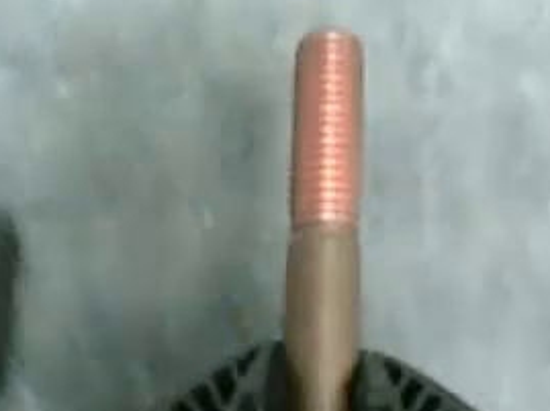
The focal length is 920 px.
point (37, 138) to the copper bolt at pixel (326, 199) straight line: 9.0cm
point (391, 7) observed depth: 19.7cm
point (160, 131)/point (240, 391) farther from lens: point (160, 131)
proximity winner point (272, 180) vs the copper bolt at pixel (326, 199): the copper bolt at pixel (326, 199)
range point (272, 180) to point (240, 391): 7.4cm
